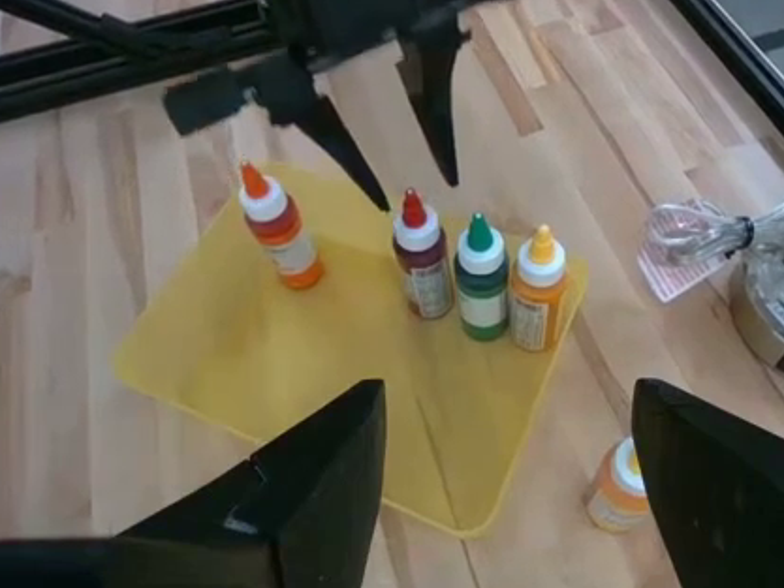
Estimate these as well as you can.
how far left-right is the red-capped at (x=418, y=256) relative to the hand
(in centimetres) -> Best guess: 3.9 centimetres to the left.
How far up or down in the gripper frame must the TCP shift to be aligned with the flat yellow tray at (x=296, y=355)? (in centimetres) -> Shift 13.0 centimetres down.
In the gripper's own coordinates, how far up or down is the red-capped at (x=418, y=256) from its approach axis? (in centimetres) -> You'd move 4.7 centimetres down.
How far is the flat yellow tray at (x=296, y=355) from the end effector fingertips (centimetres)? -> roughly 35.5 centimetres
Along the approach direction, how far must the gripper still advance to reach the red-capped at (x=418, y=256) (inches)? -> Around 10.7 inches to go.
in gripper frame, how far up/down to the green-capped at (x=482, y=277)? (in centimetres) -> The gripper should go 5.6 centimetres down.
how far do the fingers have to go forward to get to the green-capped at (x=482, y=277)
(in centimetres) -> Looks like 25.4 centimetres.
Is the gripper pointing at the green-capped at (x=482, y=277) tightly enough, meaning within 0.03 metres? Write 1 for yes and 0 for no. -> 0
